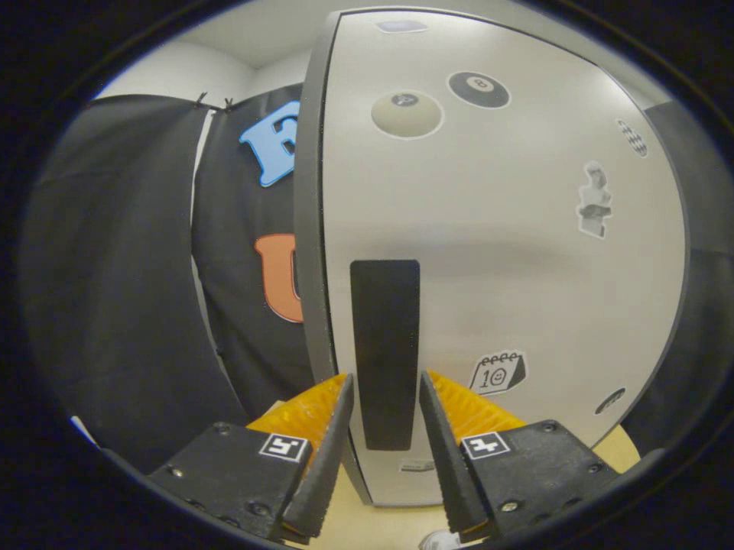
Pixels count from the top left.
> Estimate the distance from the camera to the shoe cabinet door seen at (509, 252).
approx. 12.8 centimeters
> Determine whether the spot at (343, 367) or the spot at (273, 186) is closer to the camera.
the spot at (343, 367)
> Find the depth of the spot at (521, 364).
approx. 13.9 centimeters
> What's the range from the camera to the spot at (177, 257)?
approx. 71.6 centimeters
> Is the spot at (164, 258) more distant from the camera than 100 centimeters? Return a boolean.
false
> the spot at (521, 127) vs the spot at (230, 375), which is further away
the spot at (230, 375)
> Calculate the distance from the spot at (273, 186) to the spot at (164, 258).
approx. 48.7 centimeters
